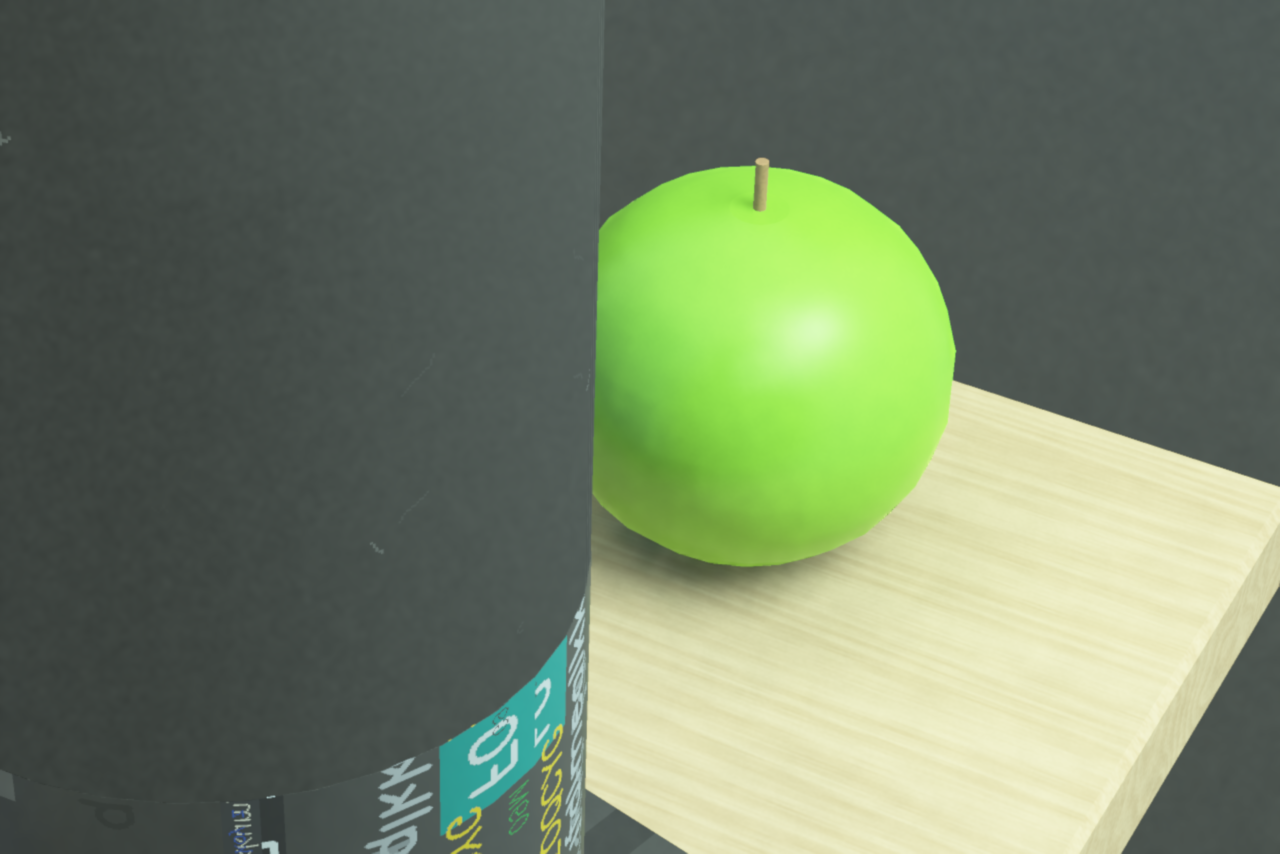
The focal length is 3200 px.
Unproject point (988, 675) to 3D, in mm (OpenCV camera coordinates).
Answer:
(65, 47, 600)

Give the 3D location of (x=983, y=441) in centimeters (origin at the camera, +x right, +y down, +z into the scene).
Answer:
(7.1, 0.3, 65.8)

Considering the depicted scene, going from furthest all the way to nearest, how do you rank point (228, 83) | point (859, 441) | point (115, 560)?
point (859, 441) → point (115, 560) → point (228, 83)

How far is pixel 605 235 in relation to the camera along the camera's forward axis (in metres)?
0.604

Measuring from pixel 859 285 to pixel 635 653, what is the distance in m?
0.082

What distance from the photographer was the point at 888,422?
58.7 centimetres

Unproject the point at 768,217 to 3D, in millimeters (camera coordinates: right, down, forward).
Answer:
(24, -39, 591)

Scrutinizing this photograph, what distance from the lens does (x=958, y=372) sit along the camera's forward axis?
3.235 ft

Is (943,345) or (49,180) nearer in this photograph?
(49,180)

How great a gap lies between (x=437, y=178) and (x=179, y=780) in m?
0.076

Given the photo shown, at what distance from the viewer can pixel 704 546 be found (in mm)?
599

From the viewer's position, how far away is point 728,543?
0.596 m

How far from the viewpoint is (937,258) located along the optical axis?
967 mm

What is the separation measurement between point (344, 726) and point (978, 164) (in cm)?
62.3

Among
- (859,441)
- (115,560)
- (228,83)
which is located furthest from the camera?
(859,441)

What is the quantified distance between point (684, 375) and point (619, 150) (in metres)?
0.432

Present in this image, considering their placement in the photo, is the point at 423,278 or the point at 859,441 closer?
the point at 423,278

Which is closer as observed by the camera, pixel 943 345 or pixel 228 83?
pixel 228 83

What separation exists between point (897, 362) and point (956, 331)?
1.295 feet

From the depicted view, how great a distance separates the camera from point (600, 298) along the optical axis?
1.942ft

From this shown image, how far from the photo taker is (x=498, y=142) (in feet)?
1.023

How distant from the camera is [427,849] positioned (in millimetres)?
360

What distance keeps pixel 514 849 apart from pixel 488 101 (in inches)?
4.07
